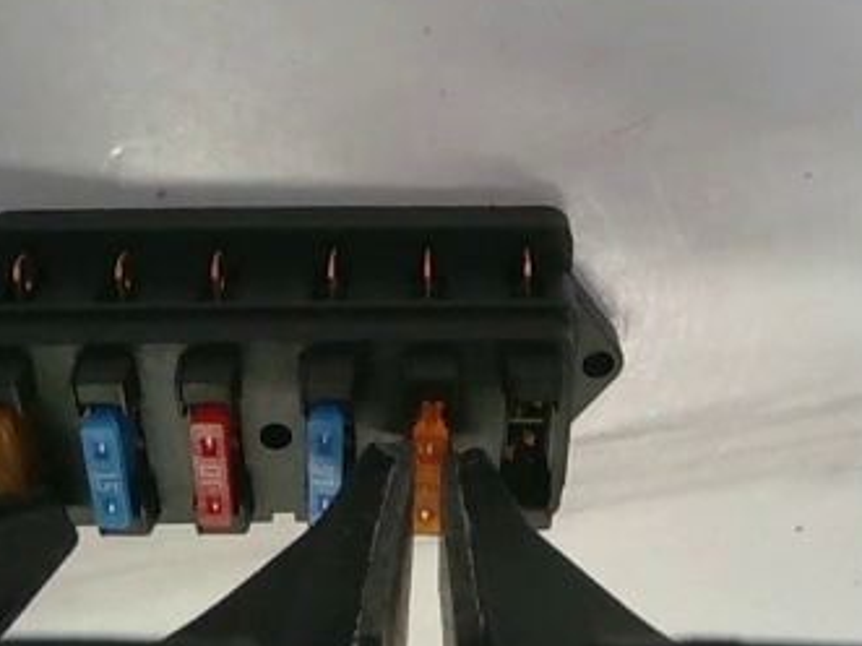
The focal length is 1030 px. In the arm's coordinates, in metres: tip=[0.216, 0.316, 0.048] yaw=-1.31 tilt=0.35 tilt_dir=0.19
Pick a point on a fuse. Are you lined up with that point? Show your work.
Fuse: at (428, 431)
Spot straight below the gripper: (406, 460)
Error right in the picture ≈ 0.003 m
Error up in the picture ≈ 0.004 m
Picture right, in the arm's axes = (cos(yaw), sin(yaw)) = (cos(-1.31), sin(-1.31)) = (0.258, -0.966)
Picture up, in the arm's axes = (-sin(yaw), cos(yaw)) = (0.966, 0.258)
Move = error right × picture right + error up × picture up = 0.003 × (0.258, -0.966) + 0.004 × (0.966, 0.258) = (0.005, -0.002) m
New position = tip + move = (0.216, 0.316) + (0.005, -0.002) = (0.221, 0.314) m
Distance to move = √(0.005² + (-0.002)²) = 0.005 m
Lined up (within 0.02 m)? 0.005 < 0.02, so yes
